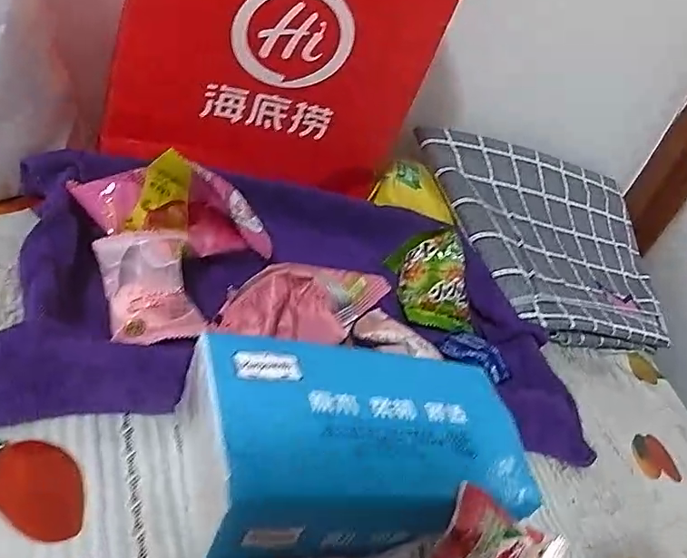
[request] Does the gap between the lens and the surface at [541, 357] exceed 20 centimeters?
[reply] yes
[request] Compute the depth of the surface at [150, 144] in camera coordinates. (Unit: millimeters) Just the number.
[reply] 390
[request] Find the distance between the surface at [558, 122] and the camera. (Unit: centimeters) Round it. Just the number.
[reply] 63
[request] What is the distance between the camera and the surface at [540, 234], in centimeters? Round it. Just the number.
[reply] 57
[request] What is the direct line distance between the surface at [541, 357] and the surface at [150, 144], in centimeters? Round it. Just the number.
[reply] 32
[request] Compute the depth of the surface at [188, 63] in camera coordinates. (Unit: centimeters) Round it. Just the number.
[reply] 36
